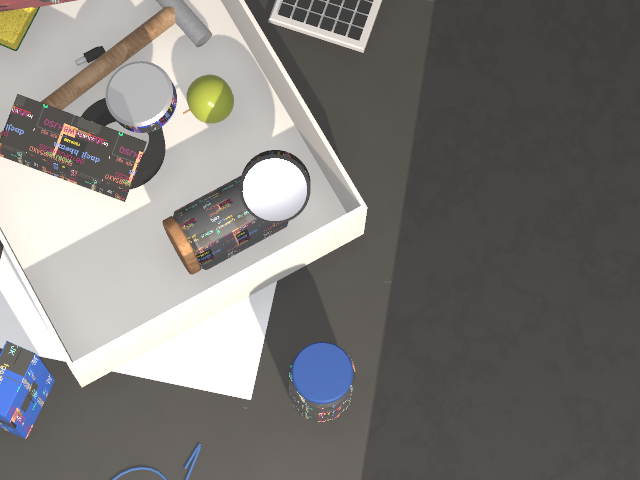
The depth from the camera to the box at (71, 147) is 6.9 feet.
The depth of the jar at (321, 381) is 6.8 feet.
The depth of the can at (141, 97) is 7.2 feet.
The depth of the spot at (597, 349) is 10.2 feet.
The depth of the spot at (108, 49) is 7.6 feet.
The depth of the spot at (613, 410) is 10.1 feet.
